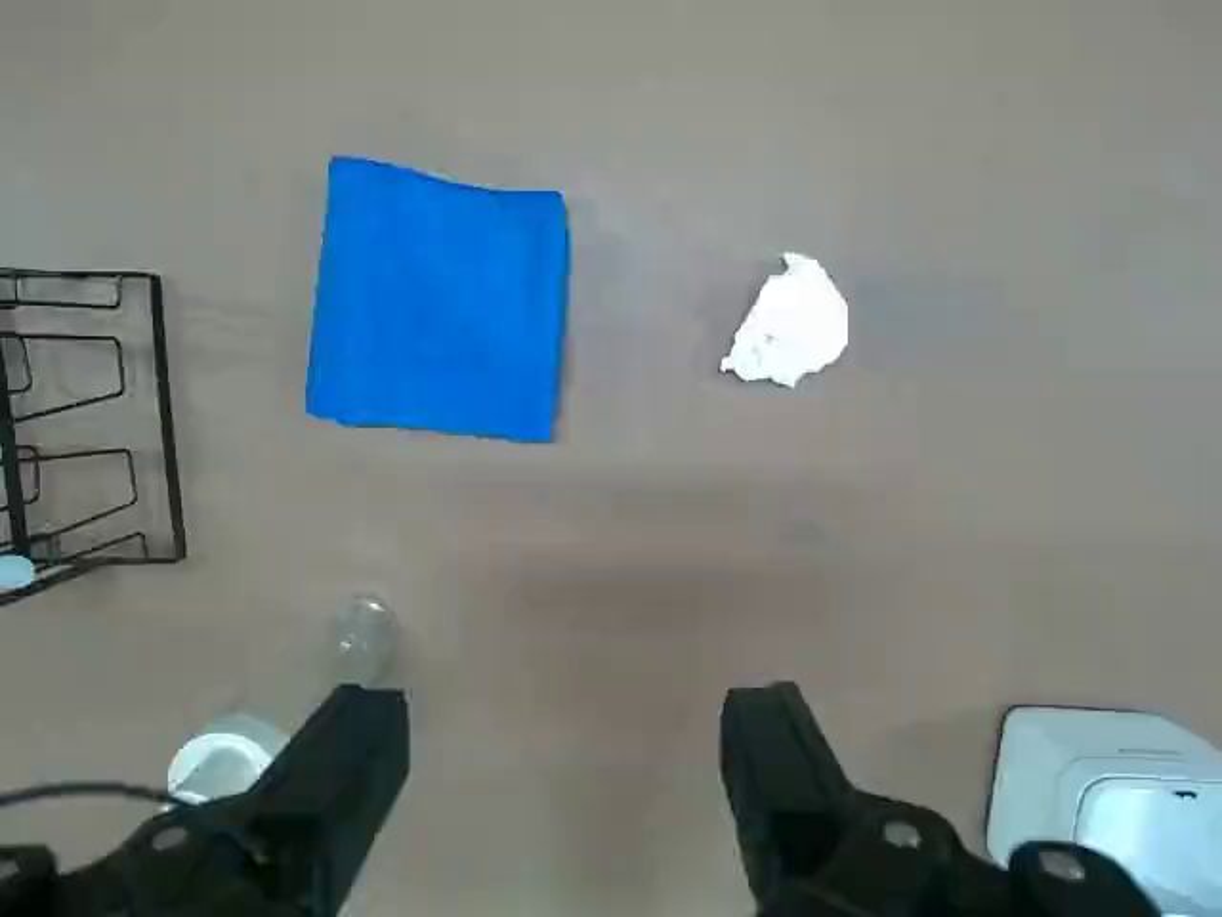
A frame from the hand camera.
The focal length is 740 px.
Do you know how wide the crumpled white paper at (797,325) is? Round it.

7 centimetres

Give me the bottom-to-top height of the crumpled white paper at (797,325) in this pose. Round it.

3 centimetres

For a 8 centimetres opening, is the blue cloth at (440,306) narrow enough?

no

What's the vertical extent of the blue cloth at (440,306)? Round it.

4 centimetres

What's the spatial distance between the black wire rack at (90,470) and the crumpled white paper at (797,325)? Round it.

57 centimetres

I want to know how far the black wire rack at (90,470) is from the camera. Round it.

59 centimetres

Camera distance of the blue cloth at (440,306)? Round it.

54 centimetres

